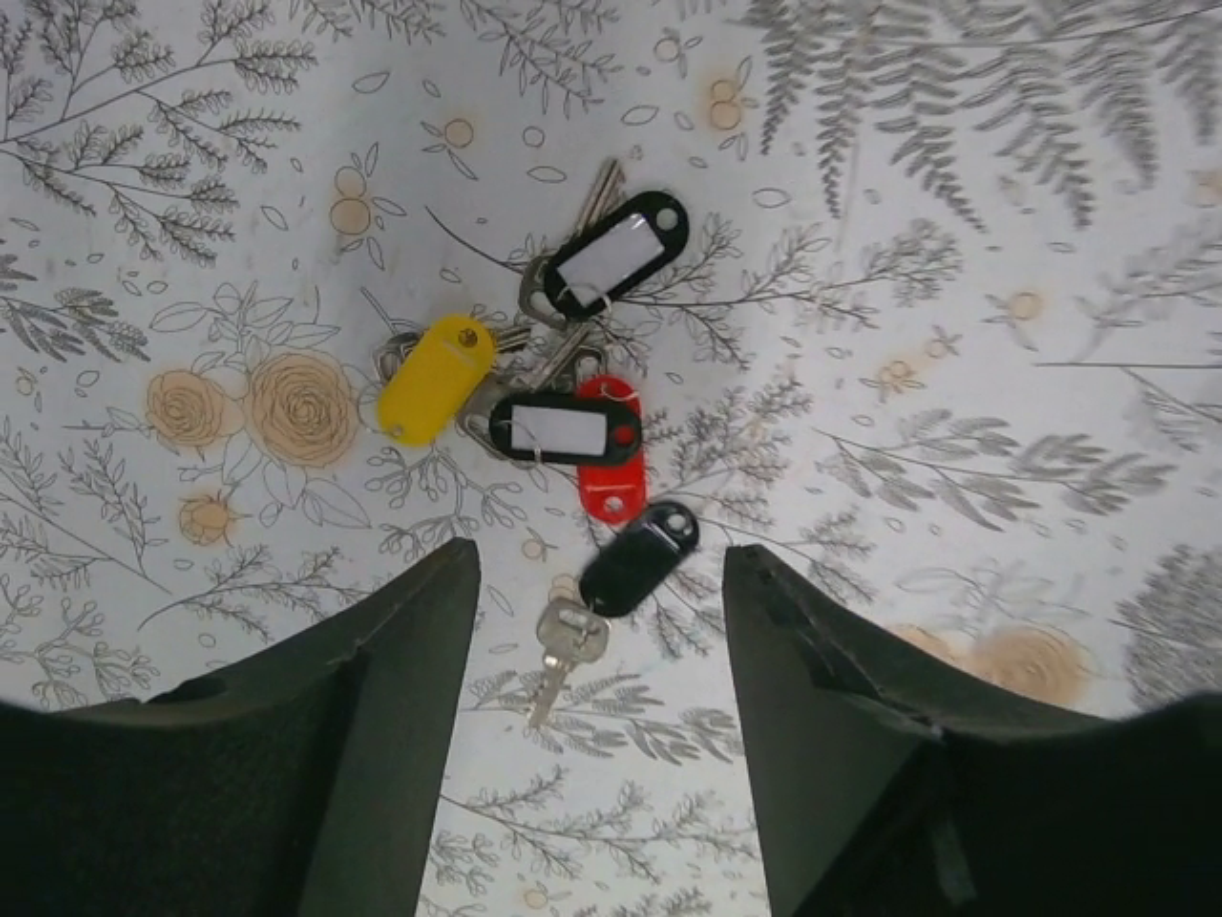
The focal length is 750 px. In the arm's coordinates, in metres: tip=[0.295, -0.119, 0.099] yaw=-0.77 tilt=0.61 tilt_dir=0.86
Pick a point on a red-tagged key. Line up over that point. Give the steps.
Red-tagged key: pixel (611, 490)
Where the gripper would land: (614, 453)
Gap right in the picture: about -0.001 m
Gap up in the picture: about -0.013 m
Picture right, in the arm's axes = (cos(yaw), sin(yaw)) = (cos(-0.77), sin(-0.77)) = (0.718, -0.696)
Picture up, in the arm's axes = (-sin(yaw), cos(yaw)) = (0.696, 0.718)
Move = gap right * picture right + gap up * picture up = -0.001 * (0.718, -0.696) + (-0.013) * (0.696, 0.718) = (-0.010, -0.009) m
New position = tip + move = (0.295, -0.119) + (-0.010, -0.009) = (0.285, -0.128) m
Length of the move = sqrt((-0.010)^2 + (-0.009)^2) = 0.013 m
Already lined up (within 0.02 m)? 0.013 < 0.02, so yes
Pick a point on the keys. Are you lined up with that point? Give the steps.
Keys: pixel (554, 413)
Where the gripper would land: (614, 453)
Gap right in the picture: about -0.019 m
Gap up in the picture: about 0.012 m
Picture right, in the arm's axes = (cos(yaw), sin(yaw)) = (cos(-0.77), sin(-0.77)) = (0.718, -0.696)
Picture up, in the arm's axes = (-sin(yaw), cos(yaw)) = (0.696, 0.718)
Move = gap right * picture right + gap up * picture up = -0.019 * (0.718, -0.696) + 0.012 * (0.696, 0.718) = (-0.005, 0.022) m
New position = tip + move = (0.295, -0.119) + (-0.005, 0.022) = (0.290, -0.097) m
Length of the move = sqrt((-0.005)^2 + 0.022^2) = 0.023 m
Lined up (within 0.02 m)? 0.023 >= 0.02, so no
